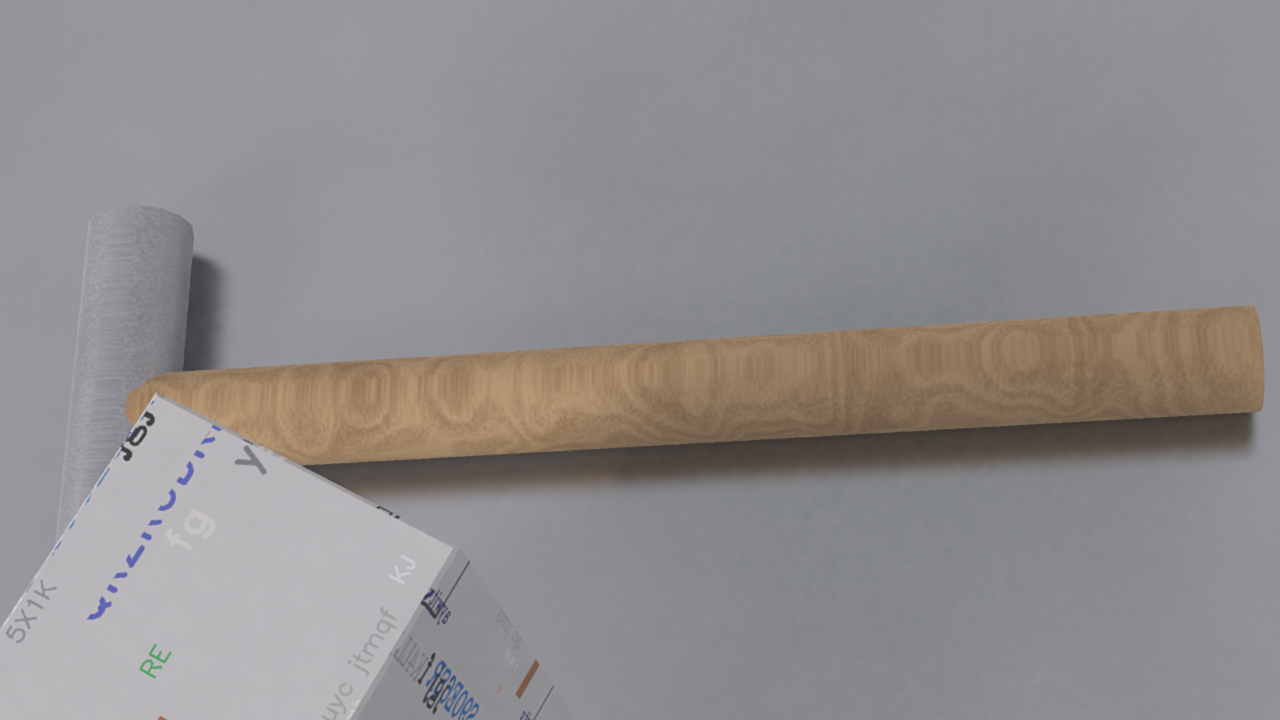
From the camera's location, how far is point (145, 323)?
58.3 cm

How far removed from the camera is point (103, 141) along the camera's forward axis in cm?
63.6

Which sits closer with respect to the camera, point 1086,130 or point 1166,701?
point 1166,701

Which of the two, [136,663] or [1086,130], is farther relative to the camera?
[1086,130]

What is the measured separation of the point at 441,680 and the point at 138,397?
178mm

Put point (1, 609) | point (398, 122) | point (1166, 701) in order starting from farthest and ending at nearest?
point (398, 122) → point (1, 609) → point (1166, 701)

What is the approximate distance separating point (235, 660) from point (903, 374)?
0.200 meters

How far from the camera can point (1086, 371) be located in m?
0.541

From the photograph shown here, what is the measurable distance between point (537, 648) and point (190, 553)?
16.0 centimetres

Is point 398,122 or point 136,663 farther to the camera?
point 398,122

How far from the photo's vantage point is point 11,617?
414mm

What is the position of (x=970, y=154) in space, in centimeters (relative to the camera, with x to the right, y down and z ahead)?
(8.4, -5.2, 59.5)

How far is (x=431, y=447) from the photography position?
56.7 cm

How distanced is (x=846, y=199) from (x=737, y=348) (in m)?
0.061

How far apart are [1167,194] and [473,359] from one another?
177 mm

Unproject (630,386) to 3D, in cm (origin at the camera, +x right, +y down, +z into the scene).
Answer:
(-0.2, 0.6, 55.6)

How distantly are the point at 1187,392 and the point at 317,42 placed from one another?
9.97 inches

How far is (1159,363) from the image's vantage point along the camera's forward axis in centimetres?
53.9

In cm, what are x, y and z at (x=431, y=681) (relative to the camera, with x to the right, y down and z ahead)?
(-3.8, 5.8, 42.2)

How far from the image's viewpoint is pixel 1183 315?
54.4 cm

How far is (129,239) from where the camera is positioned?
23.28 inches

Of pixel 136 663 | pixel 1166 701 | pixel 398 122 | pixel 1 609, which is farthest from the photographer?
pixel 398 122

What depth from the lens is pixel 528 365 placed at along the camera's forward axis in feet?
1.846
